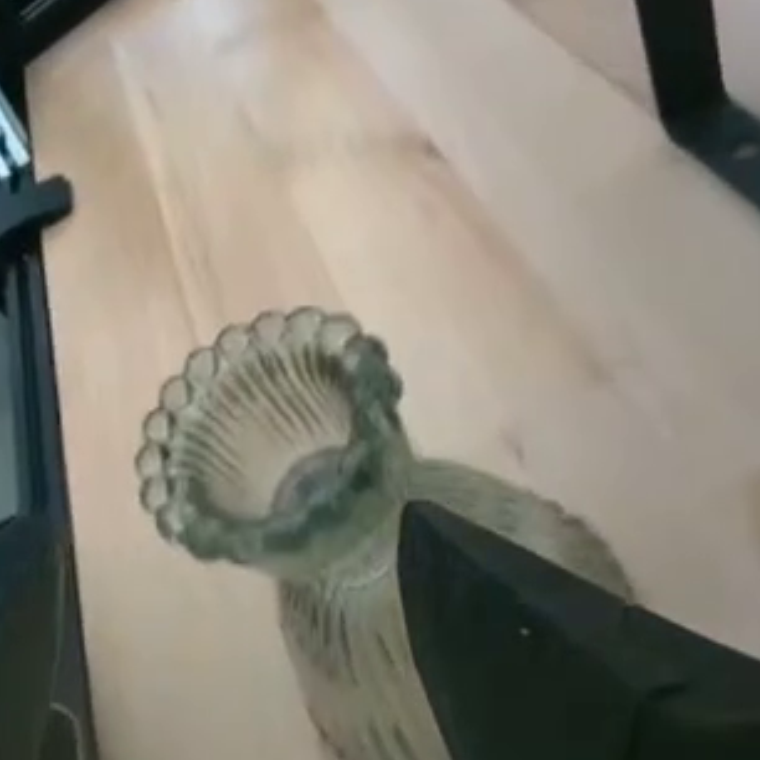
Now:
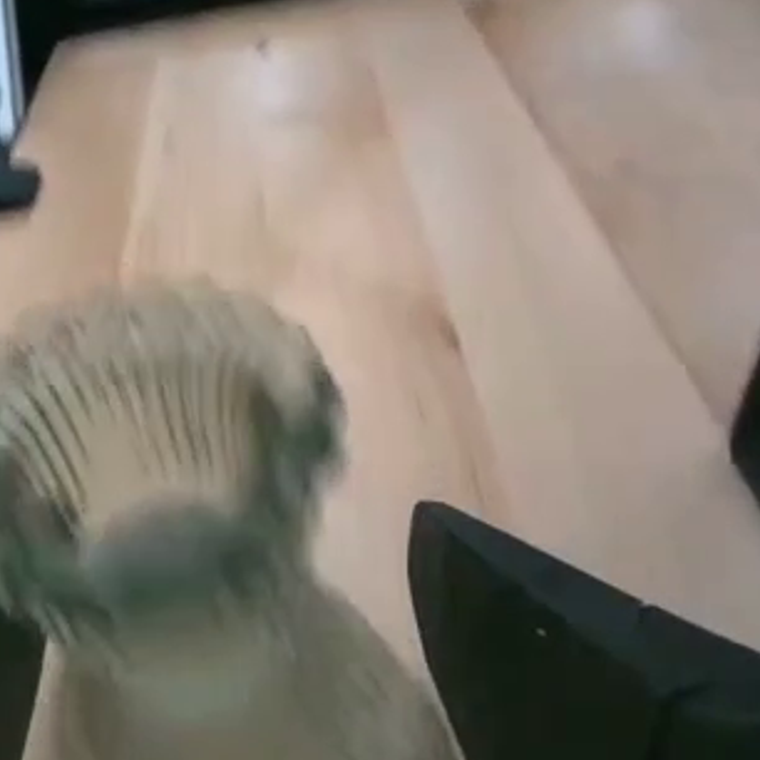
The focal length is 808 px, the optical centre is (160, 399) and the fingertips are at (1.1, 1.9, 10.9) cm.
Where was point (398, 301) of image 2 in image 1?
[383, 146]
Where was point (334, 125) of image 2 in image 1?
[277, 24]
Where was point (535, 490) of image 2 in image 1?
[535, 236]
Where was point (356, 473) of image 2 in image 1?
[402, 285]
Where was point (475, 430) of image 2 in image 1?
[477, 213]
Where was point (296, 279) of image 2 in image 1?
[300, 163]
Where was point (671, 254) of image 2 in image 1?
out of view
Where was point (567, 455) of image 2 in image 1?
[548, 195]
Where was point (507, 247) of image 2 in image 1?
[449, 58]
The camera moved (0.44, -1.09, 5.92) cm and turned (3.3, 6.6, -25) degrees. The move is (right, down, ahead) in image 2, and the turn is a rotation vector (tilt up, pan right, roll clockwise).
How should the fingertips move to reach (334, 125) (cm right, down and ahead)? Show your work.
In image 1: (277, 24)
Lens distortion: small
Without the rotation = (277, 24) rotated by (-3.3, -6.6, 25) degrees = (315, 145)
Parallax in y = 145 - 125 = 20 px
Pixels from centre = 145 - 399 = -254 px
Depth = (focal length × move down - pixels from centre × move ahead) / parallax = (808 × (-1.09) - (-254) × 5.92) / 20 = (-880.72 - (-1503.68)) / 20 = 622.96 / 20 = 31.1 cm
Right of the camera = (x - centre x) × depth / focal length = (334 - 160) × 31.1 / 808 = 6.7 cm
Down from the camera = (y - centre y) × depth / focal length = (125 - 399) × 31.1 / 808 = -10.5 cm
From the fingertips = (right, down, depth) - fingertips = (6.7, -10.5, 31.1) - (1.1, 1.9, 10.9) = (5.6, -12.4, 20.2) cm
Would the fingertips close on that exact spot? no
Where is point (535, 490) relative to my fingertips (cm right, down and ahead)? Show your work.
In image 1: (535, 236)
Lens distortion: small
Without the rotation = (535, 236) rotated by (-3.3, -6.6, 25) degrees = (450, 434)
Parallax in x = 450 - 535 = -85 px
Pixels from centre = 450 - 160 = 290 px
Depth = (focal length × move right - pixels from centre × move ahead) / parallax = (808 × 0.44 - 290 × 5.92) / (-85) = (355.52 - 1716.8) / (-85) = -1361.28 / (-85) = 16.0 cm
Right of the camera = (x - centre x) × depth / focal length = (535 - 160) × 16.0 / 808 = 7.4 cm
Down from the camera = (y - centre y) × depth / focal length = (490 - 399) × 16.0 / 808 = 1.8 cm
From the fingertips = (right, down, depth) - fingertips = (7.4, 1.8, 16.0) - (1.1, 1.9, 10.9) = (6.3, -0.1, 5.1) cm
Would the fingertips close on that exact spot? no
